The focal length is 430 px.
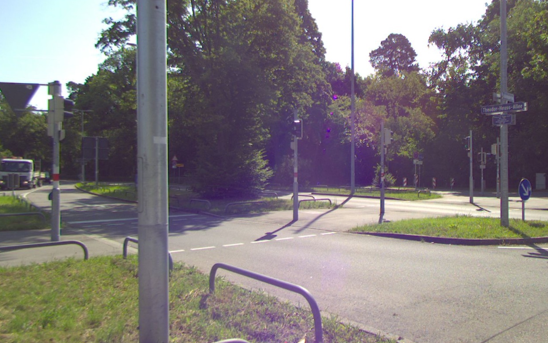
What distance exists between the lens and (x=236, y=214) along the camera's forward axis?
16.0 metres

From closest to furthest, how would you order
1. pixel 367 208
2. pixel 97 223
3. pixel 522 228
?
pixel 522 228 < pixel 97 223 < pixel 367 208

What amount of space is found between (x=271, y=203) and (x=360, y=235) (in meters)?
9.35

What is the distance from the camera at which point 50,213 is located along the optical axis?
17.1 meters

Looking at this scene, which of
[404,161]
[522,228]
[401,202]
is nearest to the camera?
[522,228]

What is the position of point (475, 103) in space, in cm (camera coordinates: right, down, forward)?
(2034, -656, 4162)

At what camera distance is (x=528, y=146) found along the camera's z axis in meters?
35.0

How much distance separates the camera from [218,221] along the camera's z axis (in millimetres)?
13937

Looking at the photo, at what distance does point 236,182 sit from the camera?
22.7 metres

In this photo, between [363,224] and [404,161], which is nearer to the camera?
[363,224]

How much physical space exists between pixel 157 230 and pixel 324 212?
623 centimetres

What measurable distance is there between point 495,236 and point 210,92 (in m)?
19.0

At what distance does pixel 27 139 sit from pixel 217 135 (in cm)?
6300

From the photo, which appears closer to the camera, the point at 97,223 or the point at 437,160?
the point at 97,223

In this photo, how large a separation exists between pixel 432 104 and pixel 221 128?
33.3 metres

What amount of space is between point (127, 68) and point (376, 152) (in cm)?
3495

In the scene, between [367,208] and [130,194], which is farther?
[130,194]

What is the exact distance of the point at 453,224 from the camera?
1046cm

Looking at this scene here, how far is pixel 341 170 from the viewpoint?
190ft

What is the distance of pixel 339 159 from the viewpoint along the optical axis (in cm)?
5413

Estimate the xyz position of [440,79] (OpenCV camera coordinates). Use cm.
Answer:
(1941, -1032, 4847)

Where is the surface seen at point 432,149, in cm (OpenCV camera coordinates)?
(1692, -225, 4474)

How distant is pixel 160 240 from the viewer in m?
10.1
